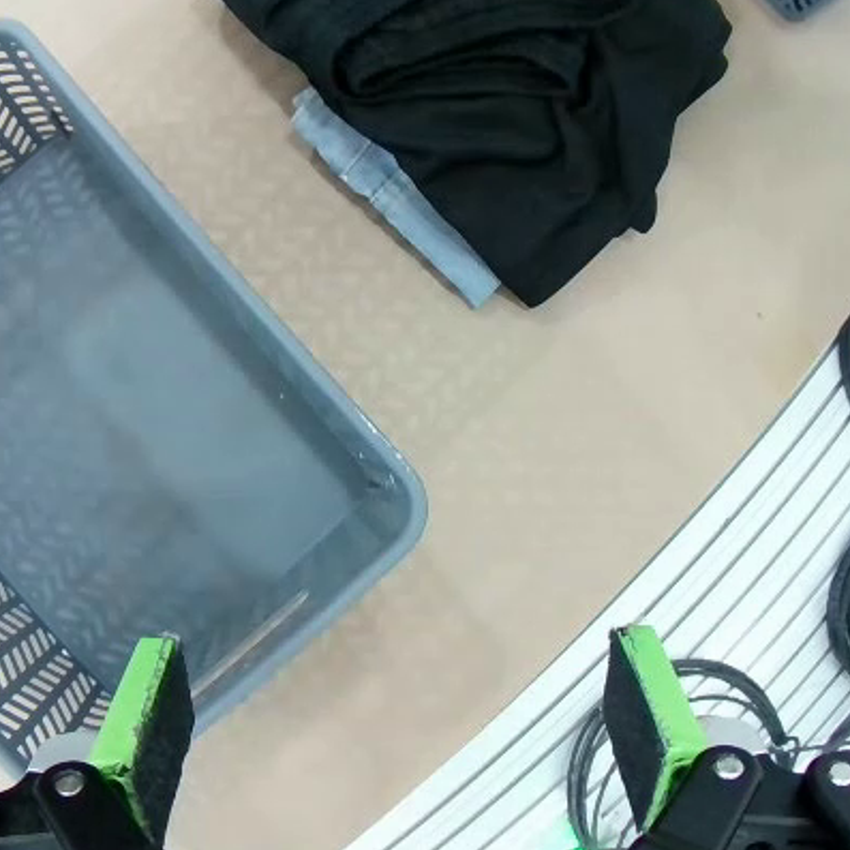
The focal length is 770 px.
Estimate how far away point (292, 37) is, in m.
0.362
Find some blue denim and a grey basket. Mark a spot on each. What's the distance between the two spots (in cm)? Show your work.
Blue denim: at (360, 163), depth ≈ 40.5 cm
Grey basket: at (65, 446), depth ≈ 41.1 cm
Offset across the image ≈ 22.6 cm
Depth offset = 41.1 - 40.5 = 0.6 cm
Total distance = sqrt(offset across the image^2 + depth offset^2) = sqrt(22.6^2 + 0.6^2) = 22.6 cm
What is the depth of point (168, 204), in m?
0.297
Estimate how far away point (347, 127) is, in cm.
40.1
